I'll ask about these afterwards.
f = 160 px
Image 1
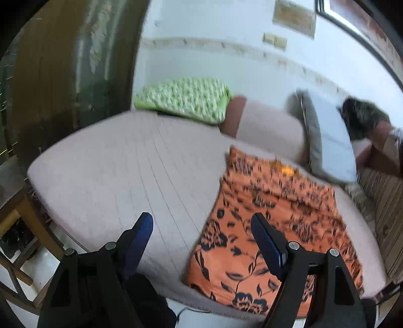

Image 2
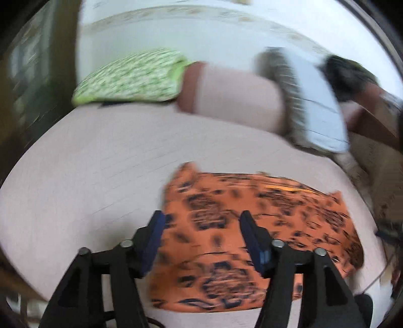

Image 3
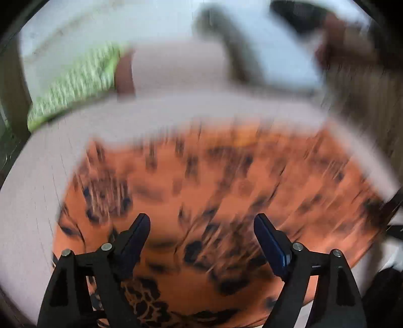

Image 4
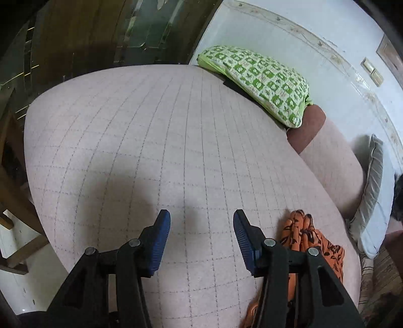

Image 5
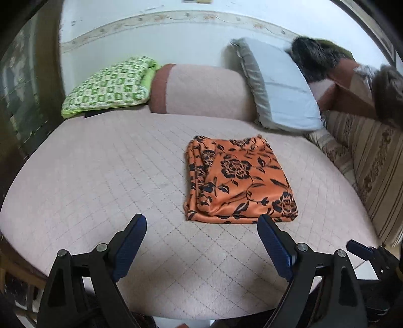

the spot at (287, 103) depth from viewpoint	52.3 cm
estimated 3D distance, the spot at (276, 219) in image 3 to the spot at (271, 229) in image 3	7.4 cm
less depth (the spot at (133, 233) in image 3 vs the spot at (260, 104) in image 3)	the spot at (133, 233) in image 3
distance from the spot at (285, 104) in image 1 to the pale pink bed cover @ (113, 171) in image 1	104.3 cm
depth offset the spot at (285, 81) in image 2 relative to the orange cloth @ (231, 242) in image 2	29.1 cm
